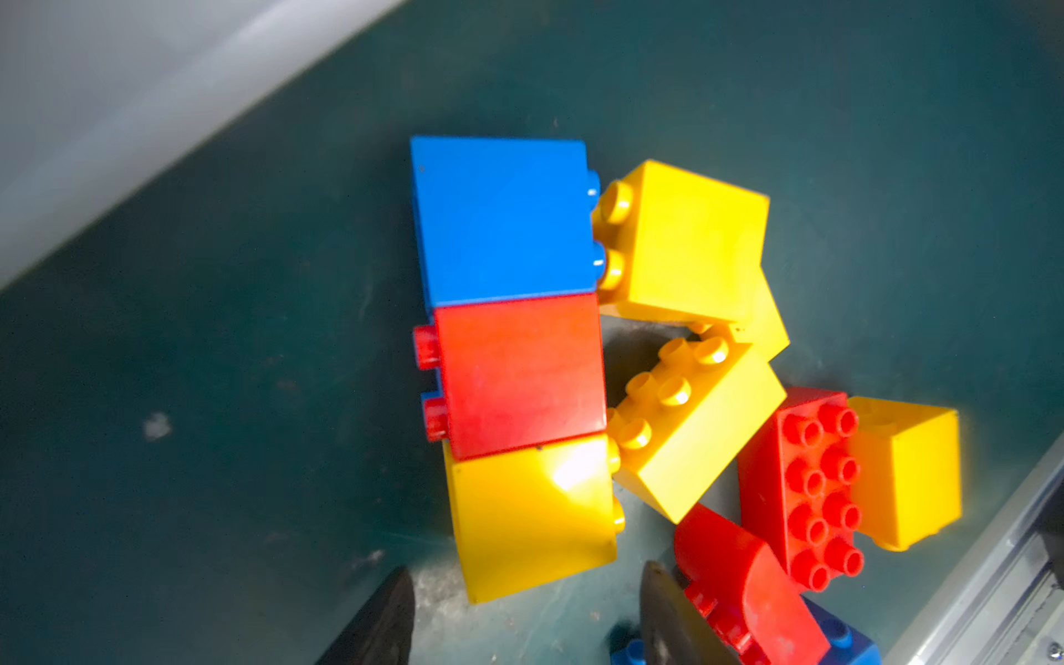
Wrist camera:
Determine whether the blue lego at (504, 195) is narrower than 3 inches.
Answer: Yes
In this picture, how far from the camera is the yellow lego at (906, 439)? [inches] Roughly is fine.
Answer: 5
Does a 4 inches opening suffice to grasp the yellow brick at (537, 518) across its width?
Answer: Yes
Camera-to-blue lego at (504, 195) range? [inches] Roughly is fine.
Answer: 3
